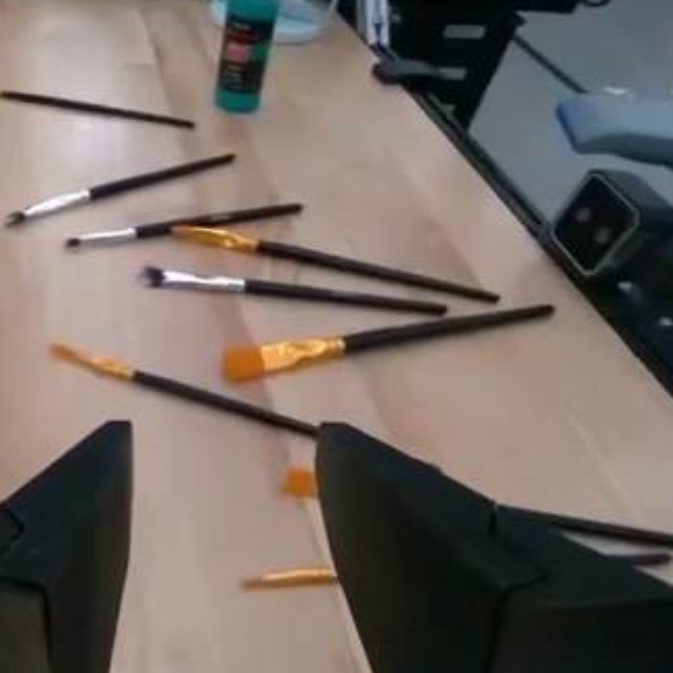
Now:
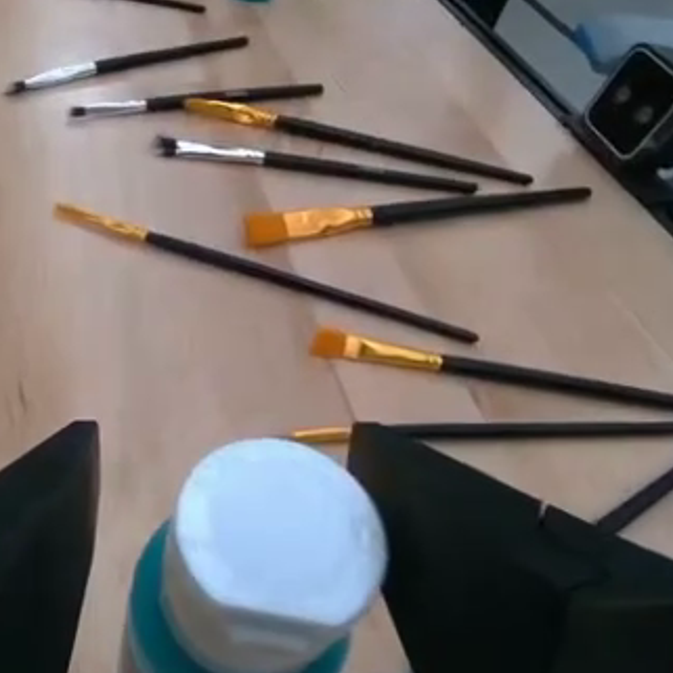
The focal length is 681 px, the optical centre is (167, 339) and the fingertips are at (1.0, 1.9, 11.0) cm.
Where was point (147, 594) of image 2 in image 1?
out of view
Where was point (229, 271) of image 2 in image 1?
[210, 408]
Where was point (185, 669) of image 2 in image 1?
out of view
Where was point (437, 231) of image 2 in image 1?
[407, 357]
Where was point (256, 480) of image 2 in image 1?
out of view
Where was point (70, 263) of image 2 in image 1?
[62, 405]
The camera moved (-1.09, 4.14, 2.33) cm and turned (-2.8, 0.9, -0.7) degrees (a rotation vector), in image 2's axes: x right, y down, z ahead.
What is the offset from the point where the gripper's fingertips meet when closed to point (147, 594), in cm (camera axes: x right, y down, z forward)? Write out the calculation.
In image 1: out of view, so can't triangulate
Estimated depth ≈ 9.7 cm
Right of the camera = (x - centre x) × depth / focal length = (147 - 167) × 9.7 / 681 = -0.3 cm
Down from the camera = (y - centre y) × depth / focal length = (594 - 339) × 9.7 / 681 = 3.6 cm
From the fingertips = (right, down, depth) - fingertips = (-0.3, 3.6, 9.7) - (1.0, 1.9, 11.0) = (-1.3, 1.7, -1.3) cm
If I closed now, would that point be between the fingertips? maybe
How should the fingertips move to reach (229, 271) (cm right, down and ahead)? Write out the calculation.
In image 1: (210, 408)
Lens distortion: small
With the camera's turn undone = (210, 408) rotated by (2.8, -0.9, 0.7) degrees = (198, 375)
Shift in y = 375 - 271 = 104 px
Pixels from centre = 375 - 339 = 36 px
Depth = (focal length × move down - pixels from centre × move ahead) / shift = (681 × 4.14 - 36 × 2.33) / 104 = (2819.34 - 83.88) / 104 = 2735.46 / 104 = 26.3 cm
Right of the camera = (x - centre x) × depth / focal length = (229 - 167) × 26.3 / 681 = 2.4 cm
Down from the camera = (y - centre y) × depth / focal length = (271 - 339) × 26.3 / 681 = -2.6 cm
From the fingertips = (right, down, depth) - fingertips = (2.4, -2.6, 26.3) - (1.0, 1.9, 11.0) = (1.4, -4.5, 15.3) cm
If I closed now, would that point be between the fingertips? no
